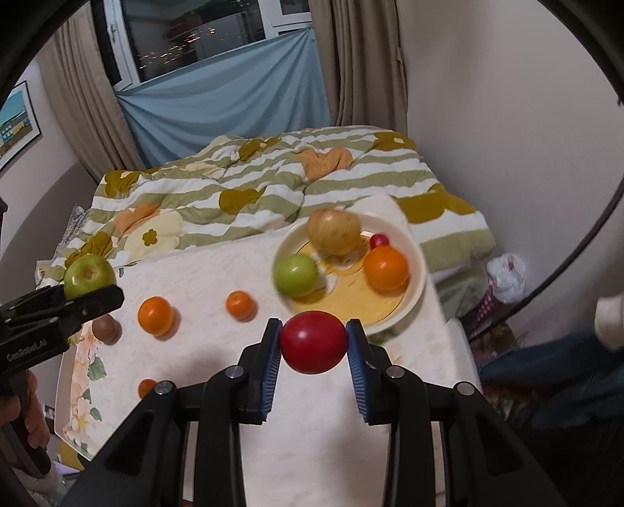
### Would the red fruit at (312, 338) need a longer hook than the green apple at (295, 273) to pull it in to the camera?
No

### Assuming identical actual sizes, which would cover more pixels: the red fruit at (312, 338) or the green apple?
The red fruit

